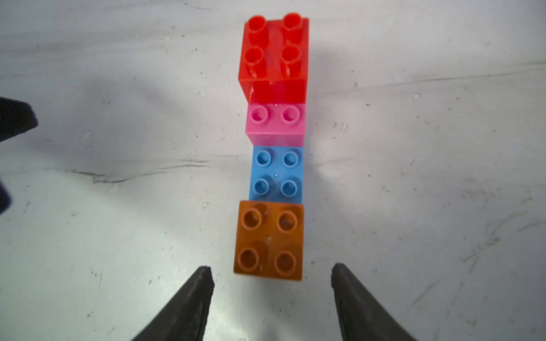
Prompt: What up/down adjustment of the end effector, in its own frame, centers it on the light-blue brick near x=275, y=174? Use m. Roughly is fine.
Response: up 0.03

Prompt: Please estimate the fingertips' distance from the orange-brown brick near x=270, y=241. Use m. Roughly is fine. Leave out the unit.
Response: 0.02

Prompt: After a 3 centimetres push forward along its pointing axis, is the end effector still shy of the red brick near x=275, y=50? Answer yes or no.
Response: Yes

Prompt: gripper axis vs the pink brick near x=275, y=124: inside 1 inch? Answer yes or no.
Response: No

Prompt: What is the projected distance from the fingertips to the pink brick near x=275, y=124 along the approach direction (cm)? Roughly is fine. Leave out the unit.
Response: 4

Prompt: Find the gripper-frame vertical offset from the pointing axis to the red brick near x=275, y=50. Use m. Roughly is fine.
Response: up 0.09

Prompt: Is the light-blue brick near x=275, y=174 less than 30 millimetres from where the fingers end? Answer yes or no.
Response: No

